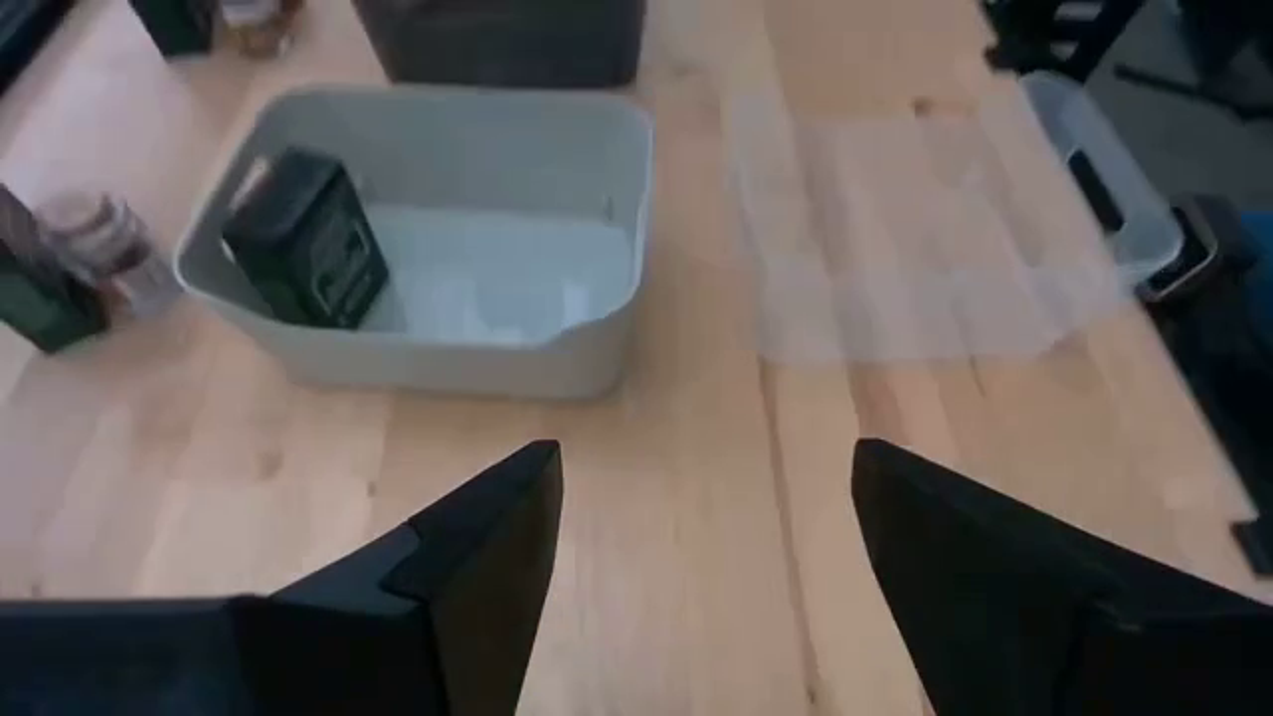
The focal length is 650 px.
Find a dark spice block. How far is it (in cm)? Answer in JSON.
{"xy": [301, 235], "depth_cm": 27.4}
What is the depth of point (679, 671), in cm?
26.1
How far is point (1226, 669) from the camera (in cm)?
4.4
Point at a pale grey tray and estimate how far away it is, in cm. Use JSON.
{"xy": [428, 299], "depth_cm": 35.4}
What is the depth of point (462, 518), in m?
0.075
